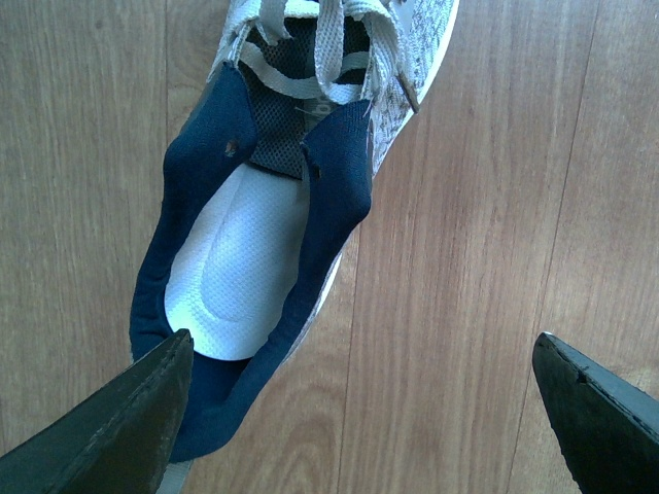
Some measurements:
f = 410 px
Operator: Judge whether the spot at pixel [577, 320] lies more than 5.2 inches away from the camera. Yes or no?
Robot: Yes
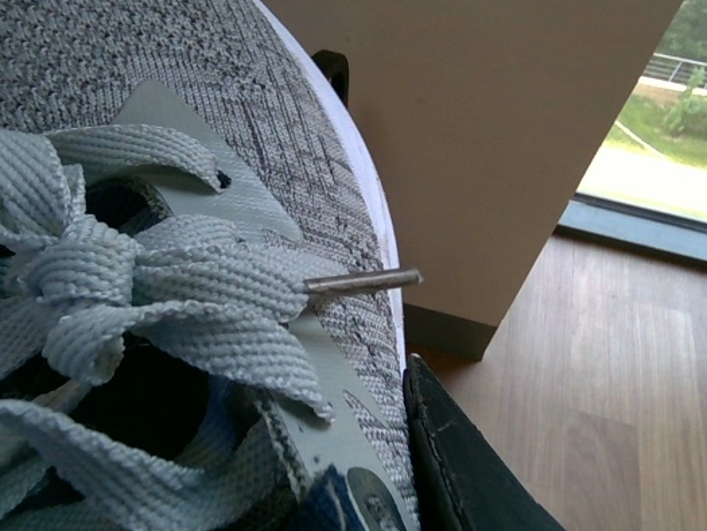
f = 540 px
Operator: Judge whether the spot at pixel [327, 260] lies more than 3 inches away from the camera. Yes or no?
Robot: Yes
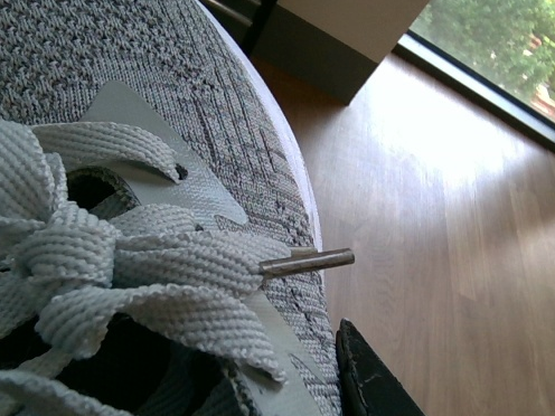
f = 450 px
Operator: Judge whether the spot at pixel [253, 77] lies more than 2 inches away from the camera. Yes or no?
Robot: Yes
